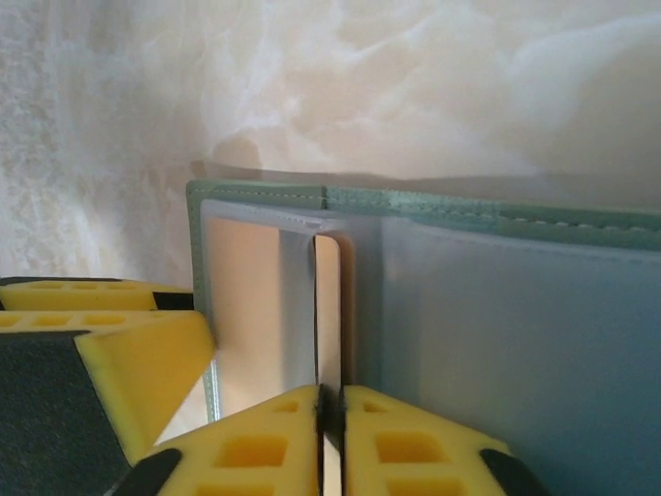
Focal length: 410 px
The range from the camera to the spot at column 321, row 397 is 93 mm.
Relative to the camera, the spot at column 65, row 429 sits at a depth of 92 mm.
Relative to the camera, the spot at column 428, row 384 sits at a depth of 80 mm.
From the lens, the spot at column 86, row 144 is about 213 mm away.
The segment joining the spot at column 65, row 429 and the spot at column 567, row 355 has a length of 105 mm.
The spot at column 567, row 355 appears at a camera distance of 62 mm.
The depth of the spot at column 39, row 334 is 93 mm.
